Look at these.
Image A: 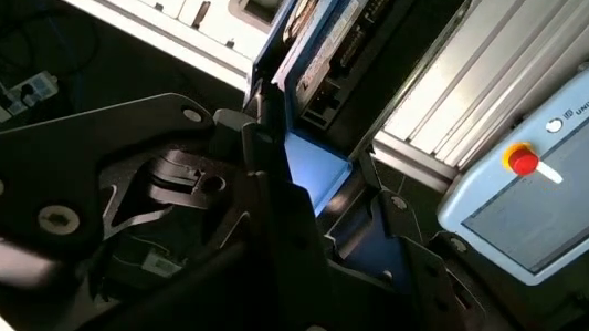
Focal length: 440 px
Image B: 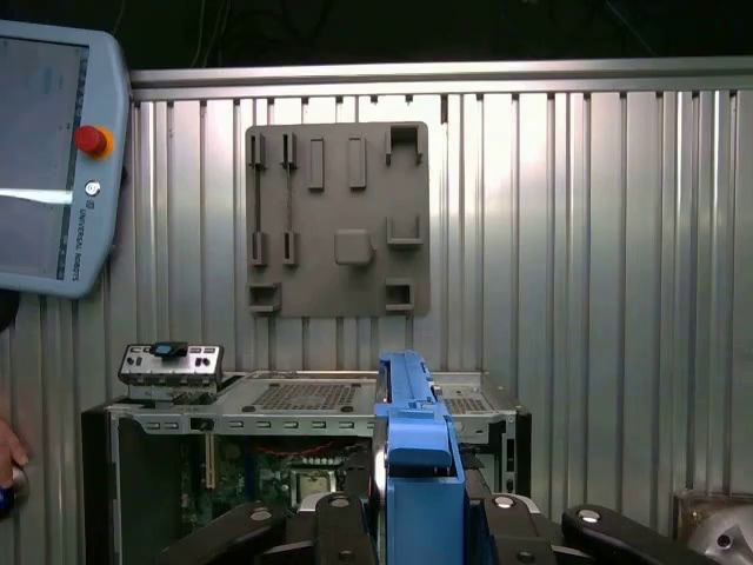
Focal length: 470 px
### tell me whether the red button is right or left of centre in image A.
right

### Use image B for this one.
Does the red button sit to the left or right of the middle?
left

